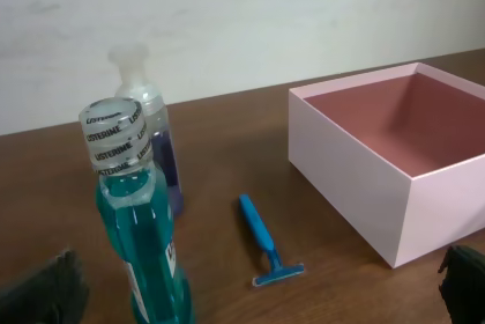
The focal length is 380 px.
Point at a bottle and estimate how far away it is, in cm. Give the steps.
Position in the image: (134, 208)
Edge pixels: (107, 229), (171, 215)
Size in the image = √((171 − 107)² + (229 − 215)²) = 66 px
Actual size ≈ 3.3 cm
Distance = focal length × actual size / size in the image = 380 × 3.3 / 66 = 19.0 cm
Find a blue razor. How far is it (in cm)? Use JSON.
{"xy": [281, 272], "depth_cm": 30.6}
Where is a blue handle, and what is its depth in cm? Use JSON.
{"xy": [260, 232], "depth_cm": 33.1}
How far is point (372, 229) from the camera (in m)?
0.325
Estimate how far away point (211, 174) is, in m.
0.436
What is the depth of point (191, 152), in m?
0.479
